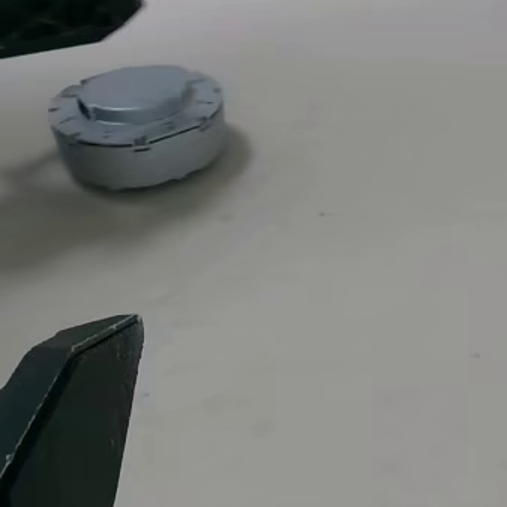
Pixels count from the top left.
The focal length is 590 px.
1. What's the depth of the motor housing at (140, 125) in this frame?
roughly 287 mm
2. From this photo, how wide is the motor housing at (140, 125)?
roughly 85 mm
